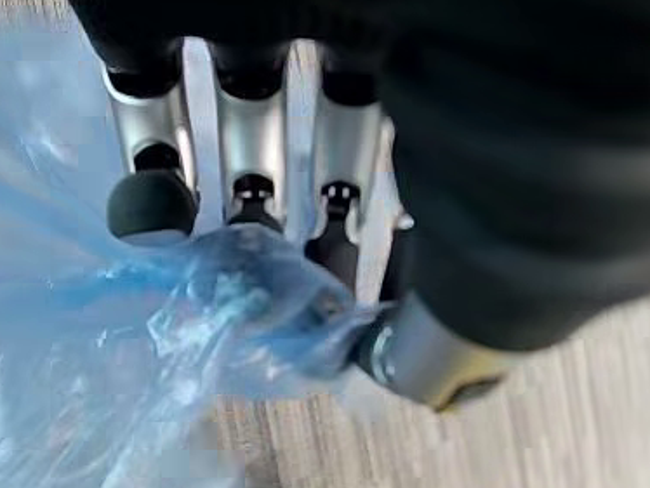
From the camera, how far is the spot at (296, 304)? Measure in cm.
13.4
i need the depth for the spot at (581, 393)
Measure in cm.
134.0
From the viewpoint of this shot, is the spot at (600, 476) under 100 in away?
yes
